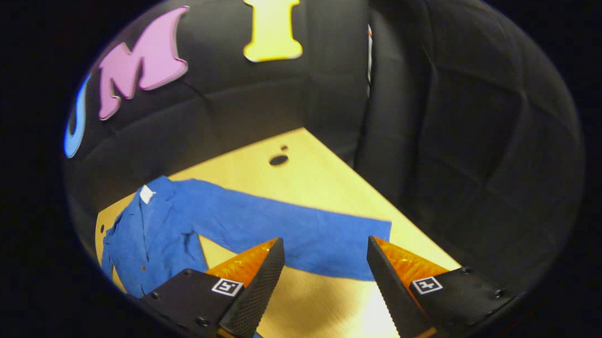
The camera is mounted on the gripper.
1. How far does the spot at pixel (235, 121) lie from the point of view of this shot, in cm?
Roughly 50.0 cm
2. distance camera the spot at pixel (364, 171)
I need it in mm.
Roughly 792 mm
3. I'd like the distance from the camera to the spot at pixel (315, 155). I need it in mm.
Roughly 478 mm
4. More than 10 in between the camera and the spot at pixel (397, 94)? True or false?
True
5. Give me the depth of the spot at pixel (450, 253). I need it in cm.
Roughly 49.7 cm
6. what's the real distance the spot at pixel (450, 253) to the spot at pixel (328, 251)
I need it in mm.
Roughly 748 mm
